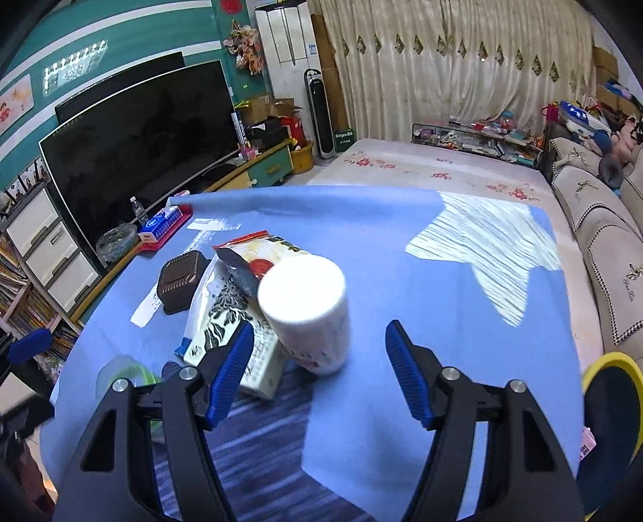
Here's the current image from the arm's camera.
1. distance camera the spot at pixel (248, 62)
A: 163.2 centimeters
B: 105.7 centimeters
C: 251.8 centimeters
A: 163.2 centimeters
2. i need the depth for the spot at pixel (455, 129)
A: 178.5 centimeters
B: 60.4 centimeters
C: 103.8 centimeters
D: 35.2 centimeters
A: 178.5 centimeters
3. Which one's nearer, the spot at pixel (346, 440) or the spot at pixel (306, 394)?
A: the spot at pixel (346, 440)
B: the spot at pixel (306, 394)
A: the spot at pixel (346, 440)
4. Camera distance of the spot at pixel (201, 221)?
A: 53.0 centimeters
B: 37.4 centimeters
B: 37.4 centimeters
5. What's the range from the camera to the spot at pixel (153, 246)?
A: 34.5 centimeters
B: 22.1 centimeters
A: 34.5 centimeters
6. How far does the spot at pixel (455, 129) sit from the spot at pixel (346, 440)?
A: 248.6 centimeters
B: 144.3 centimeters
A: 248.6 centimeters
7. From the camera, how far is the spot at pixel (404, 119)?
A: 214.6 centimeters
B: 140.1 centimeters
C: 328.7 centimeters
D: 91.4 centimeters
A: 214.6 centimeters
